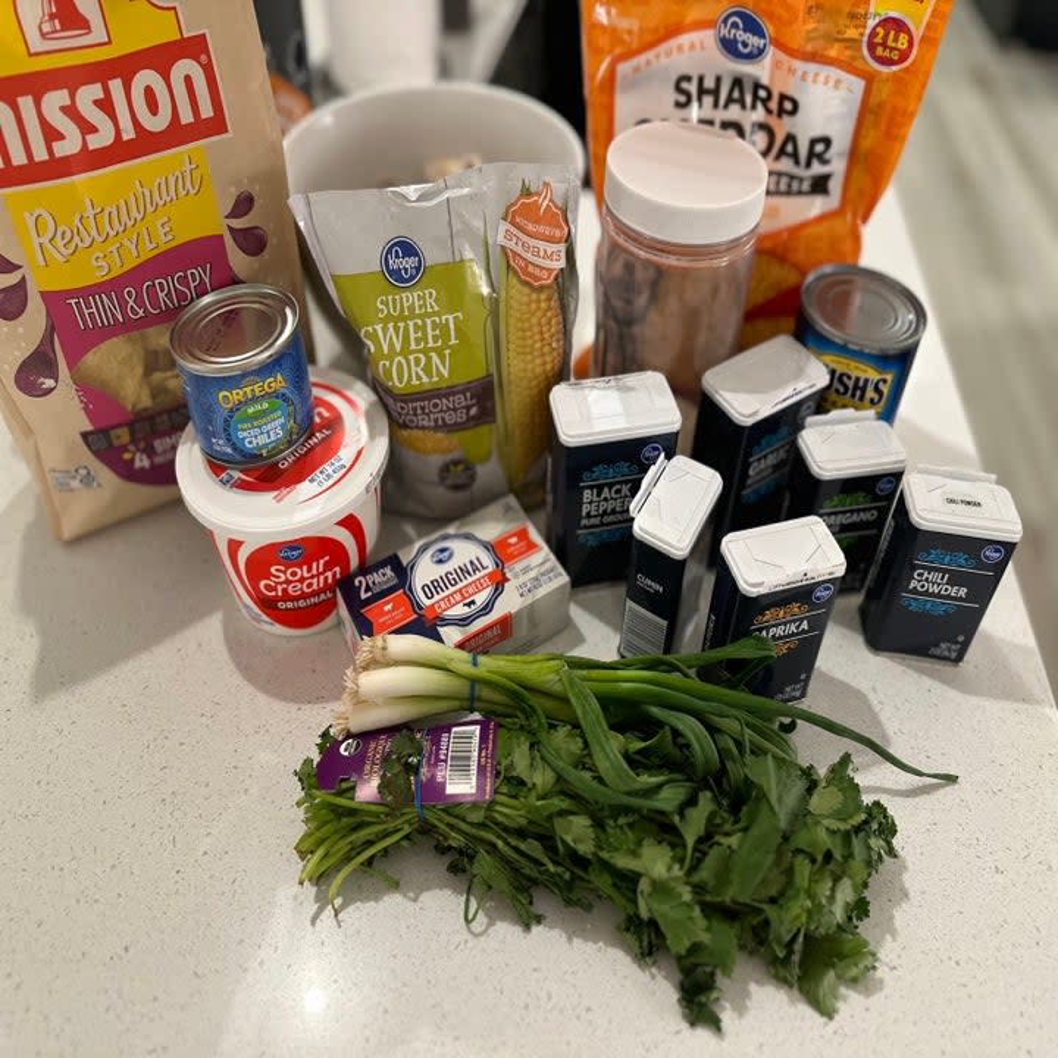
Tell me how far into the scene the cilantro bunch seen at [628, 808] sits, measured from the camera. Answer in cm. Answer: Estimated at 82.1 cm.
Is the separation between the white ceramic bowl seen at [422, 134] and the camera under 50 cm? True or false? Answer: false
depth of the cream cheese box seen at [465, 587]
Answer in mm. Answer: Roughly 905 mm.
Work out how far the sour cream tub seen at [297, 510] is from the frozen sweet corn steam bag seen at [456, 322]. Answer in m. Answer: That's roughly 0.138 m.
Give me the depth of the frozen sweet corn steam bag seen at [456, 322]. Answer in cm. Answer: The frozen sweet corn steam bag seen at [456, 322] sits about 91.6 cm away.
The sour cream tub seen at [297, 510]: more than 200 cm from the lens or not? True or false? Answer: false
